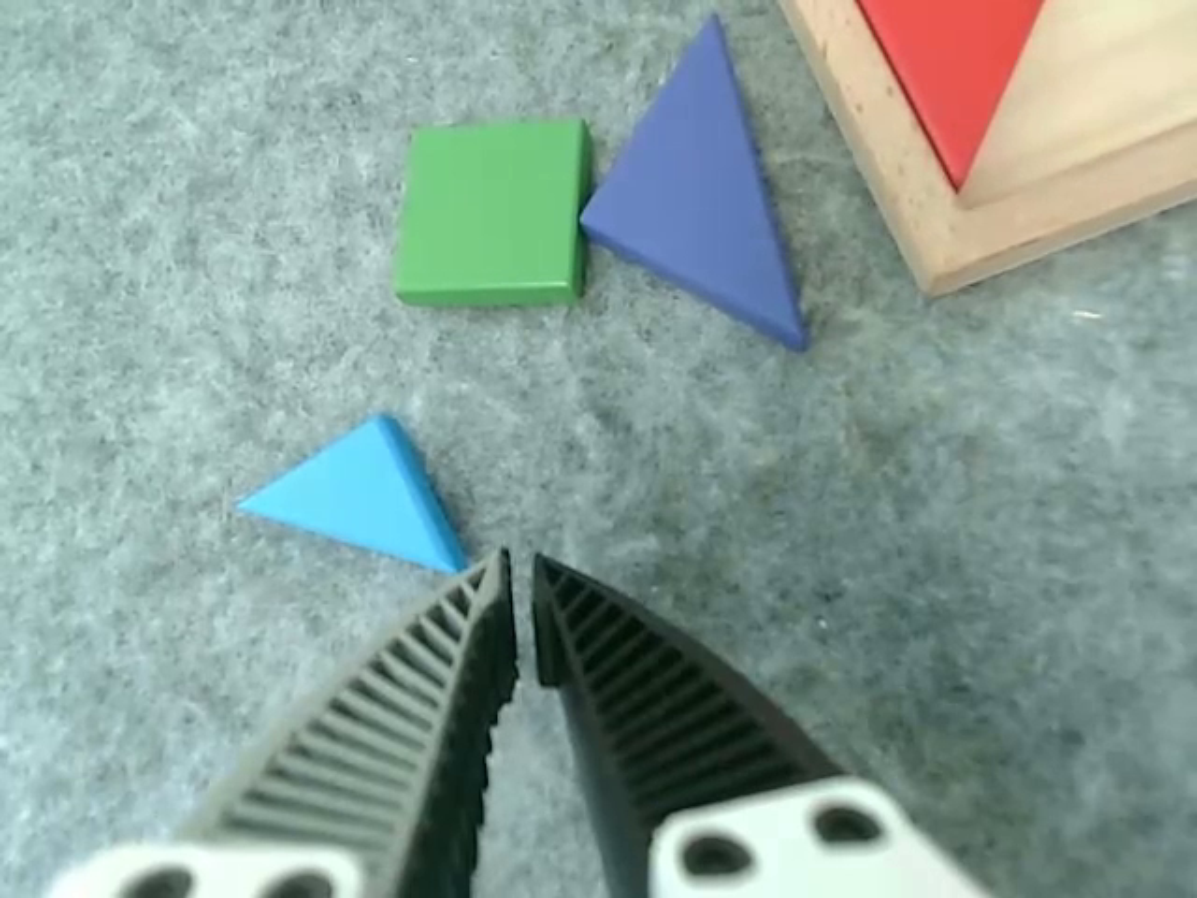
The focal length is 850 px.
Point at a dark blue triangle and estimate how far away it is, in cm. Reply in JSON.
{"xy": [702, 188], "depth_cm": 16.4}
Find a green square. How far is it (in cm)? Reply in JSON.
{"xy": [490, 210], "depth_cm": 17.2}
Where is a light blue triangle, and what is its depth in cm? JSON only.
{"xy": [358, 494], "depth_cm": 16.6}
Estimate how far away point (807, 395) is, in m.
0.157
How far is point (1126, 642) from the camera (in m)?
0.145
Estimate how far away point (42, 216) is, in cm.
20.4
